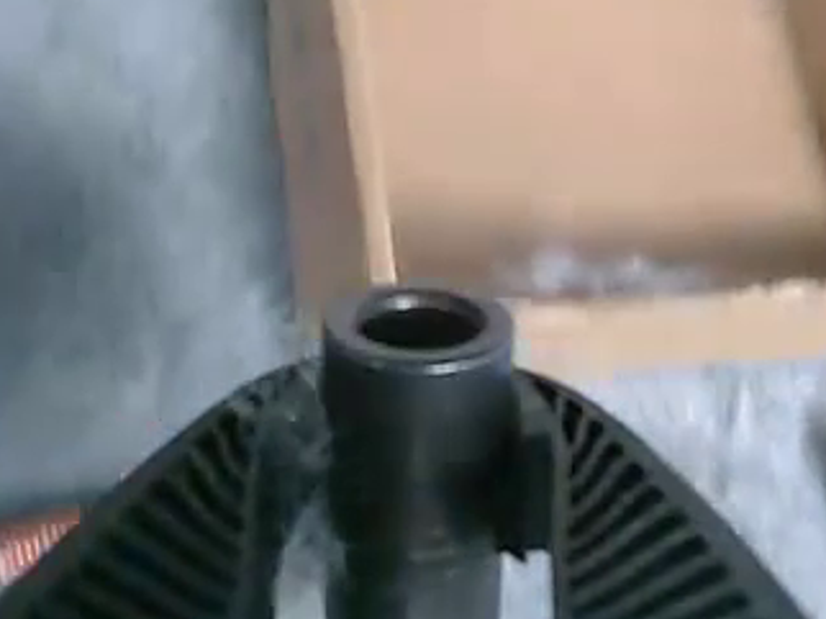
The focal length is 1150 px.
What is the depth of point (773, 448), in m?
0.261
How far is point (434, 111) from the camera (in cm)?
26.9
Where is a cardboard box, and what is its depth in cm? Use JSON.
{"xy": [601, 50], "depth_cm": 29.5}
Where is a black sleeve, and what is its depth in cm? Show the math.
Position in the image: (416, 545)
Edges: (327, 485), (548, 477)
Apparent size = sqrt((548 - 327)^2 + (485 - 477)^2) = 221 px
Physical size ≈ 2.2 cm
Depth = focal length * physical size / apparent size = 1150 * 2.2 / 221 = 11.4 cm
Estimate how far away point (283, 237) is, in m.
0.242
